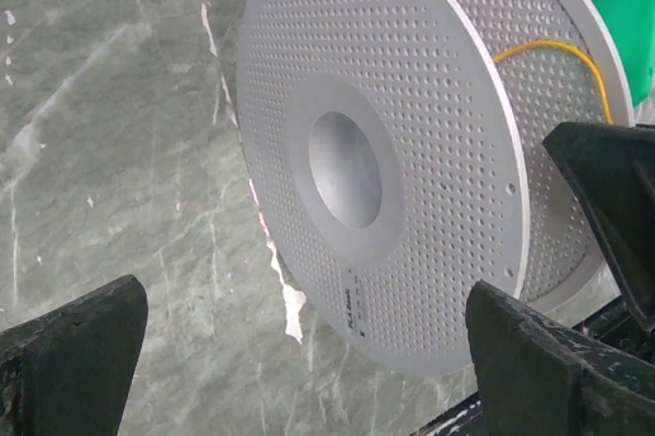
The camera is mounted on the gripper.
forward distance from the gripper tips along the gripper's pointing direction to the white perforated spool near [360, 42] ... 10.8 centimeters.
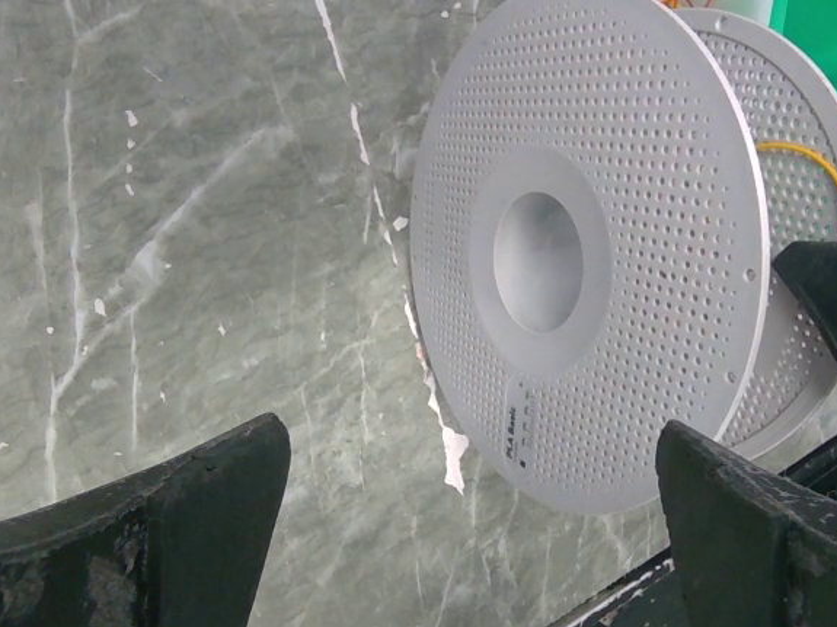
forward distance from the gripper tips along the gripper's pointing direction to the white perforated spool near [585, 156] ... 10.6 centimeters.
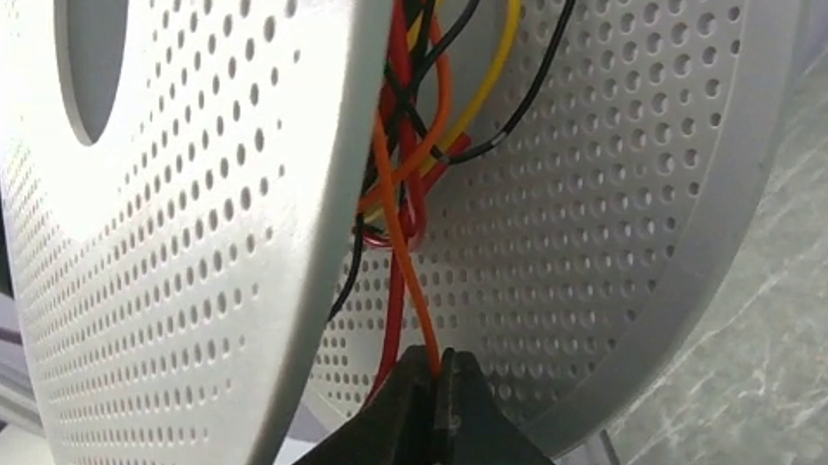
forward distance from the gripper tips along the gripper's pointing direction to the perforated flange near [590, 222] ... 1.3 centimeters.
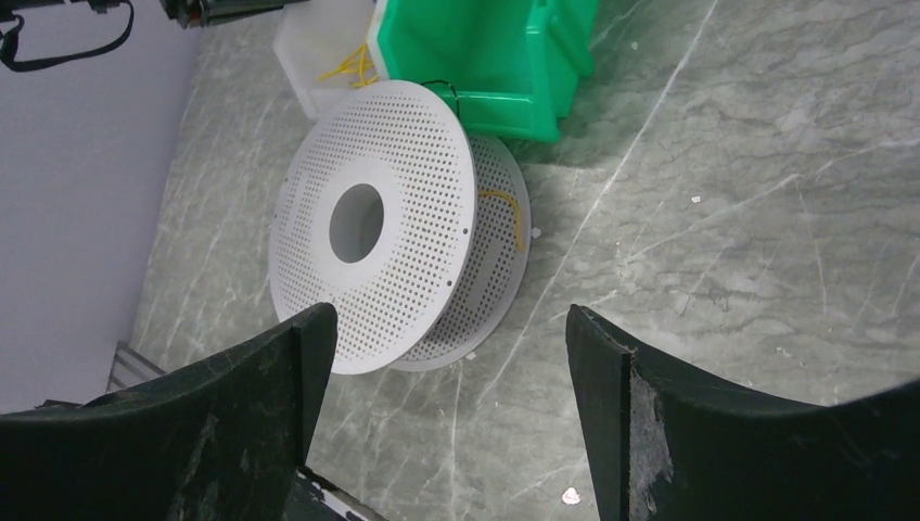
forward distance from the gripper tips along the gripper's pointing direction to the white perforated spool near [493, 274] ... 10.3 centimeters.
